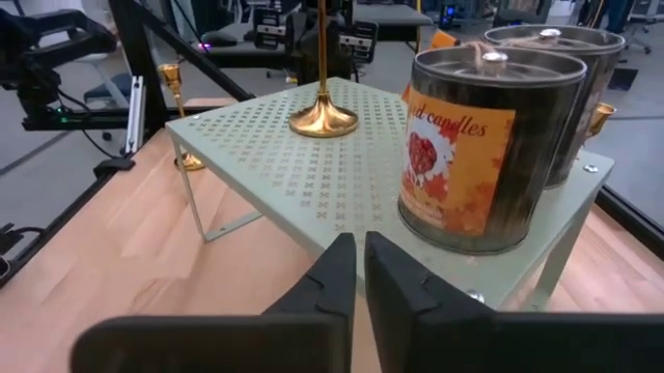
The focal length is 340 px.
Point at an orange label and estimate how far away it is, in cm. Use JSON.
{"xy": [458, 135], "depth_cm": 14.6}
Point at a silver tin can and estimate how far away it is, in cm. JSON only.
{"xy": [492, 98], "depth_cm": 13.3}
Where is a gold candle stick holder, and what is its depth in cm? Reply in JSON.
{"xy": [169, 70], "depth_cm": 48.3}
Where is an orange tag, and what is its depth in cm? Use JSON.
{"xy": [443, 40], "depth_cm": 19.7}
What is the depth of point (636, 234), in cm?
40.6
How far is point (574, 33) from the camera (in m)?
0.21
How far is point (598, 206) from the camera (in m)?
0.46
